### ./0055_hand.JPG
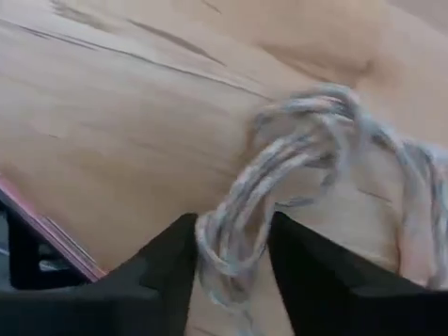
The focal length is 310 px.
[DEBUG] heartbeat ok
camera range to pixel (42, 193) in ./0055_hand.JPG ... 0.082 m.
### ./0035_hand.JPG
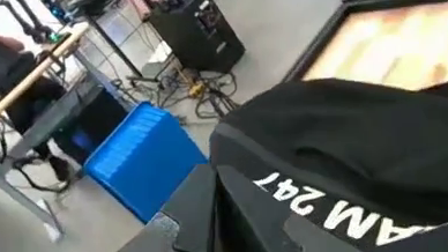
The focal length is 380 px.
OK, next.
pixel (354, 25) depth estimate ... 0.687 m.
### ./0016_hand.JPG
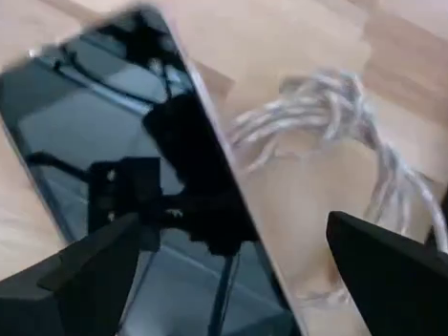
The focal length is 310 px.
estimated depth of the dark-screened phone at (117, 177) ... 0.108 m.
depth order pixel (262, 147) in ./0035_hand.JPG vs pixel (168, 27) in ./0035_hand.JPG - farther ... Pixel (168, 27) in ./0035_hand.JPG.
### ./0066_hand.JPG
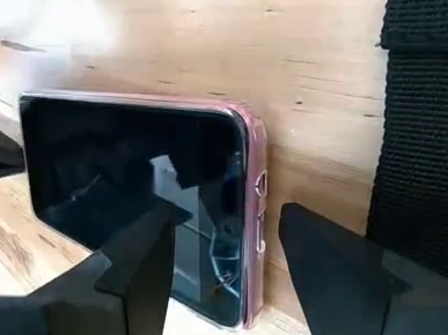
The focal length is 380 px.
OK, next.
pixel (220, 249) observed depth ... 0.117 m.
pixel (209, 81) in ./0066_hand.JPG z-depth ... 0.121 m.
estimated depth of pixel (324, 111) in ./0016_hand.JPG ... 0.124 m.
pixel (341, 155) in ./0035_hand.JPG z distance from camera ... 0.361 m.
